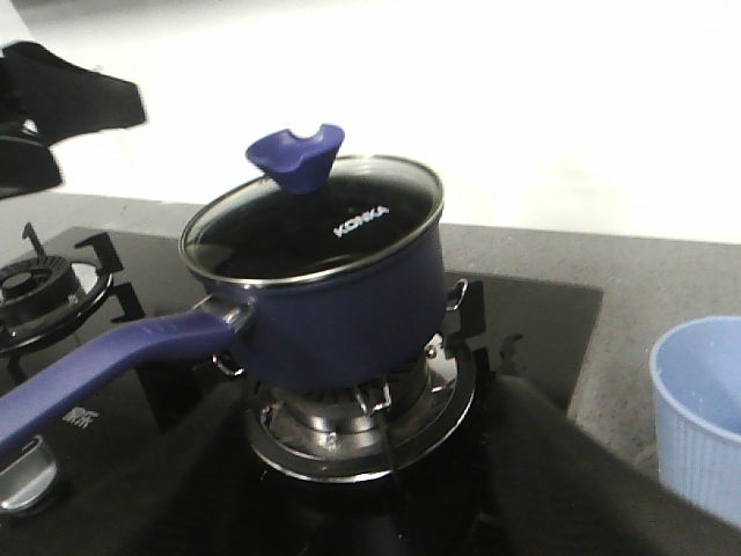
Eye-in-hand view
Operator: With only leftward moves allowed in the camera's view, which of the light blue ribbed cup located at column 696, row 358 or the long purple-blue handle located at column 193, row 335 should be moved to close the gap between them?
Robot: the light blue ribbed cup
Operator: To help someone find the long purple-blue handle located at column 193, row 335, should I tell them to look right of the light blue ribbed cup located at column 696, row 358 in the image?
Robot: no
